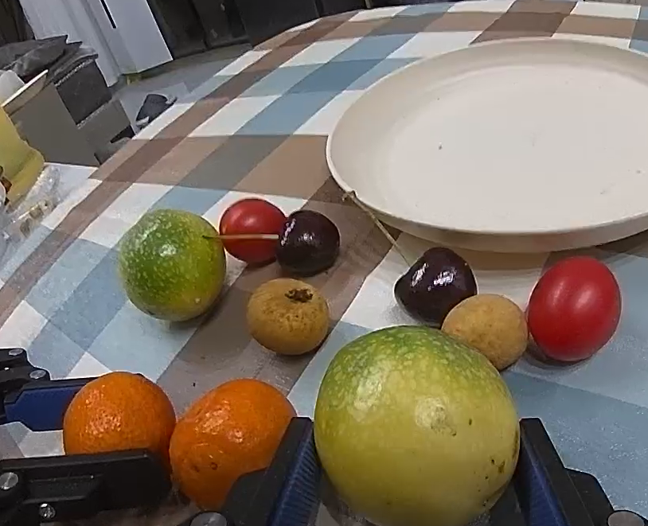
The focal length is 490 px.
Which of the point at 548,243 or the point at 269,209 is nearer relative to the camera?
the point at 548,243

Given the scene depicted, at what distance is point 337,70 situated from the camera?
17.28 inches

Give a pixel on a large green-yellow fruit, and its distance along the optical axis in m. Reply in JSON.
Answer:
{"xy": [416, 426], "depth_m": 0.097}

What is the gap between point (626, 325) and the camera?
149mm

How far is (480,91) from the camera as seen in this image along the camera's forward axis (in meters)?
0.302

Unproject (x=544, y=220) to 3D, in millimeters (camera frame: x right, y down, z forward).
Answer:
(95, -20, 197)

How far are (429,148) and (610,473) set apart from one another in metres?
0.203

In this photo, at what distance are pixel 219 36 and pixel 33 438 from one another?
10.567ft

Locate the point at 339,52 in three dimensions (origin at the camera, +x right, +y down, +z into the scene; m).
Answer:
(0.009, -0.220, 0.481)

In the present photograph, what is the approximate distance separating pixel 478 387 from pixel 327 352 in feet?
0.307

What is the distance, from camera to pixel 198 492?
0.132 meters

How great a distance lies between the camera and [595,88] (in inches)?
10.34

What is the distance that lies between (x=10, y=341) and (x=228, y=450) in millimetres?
274

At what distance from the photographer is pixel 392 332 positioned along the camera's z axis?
0.118 m

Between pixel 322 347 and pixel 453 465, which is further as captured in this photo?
pixel 322 347

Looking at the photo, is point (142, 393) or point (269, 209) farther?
point (269, 209)

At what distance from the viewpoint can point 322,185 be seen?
286 mm

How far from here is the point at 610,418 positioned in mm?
128
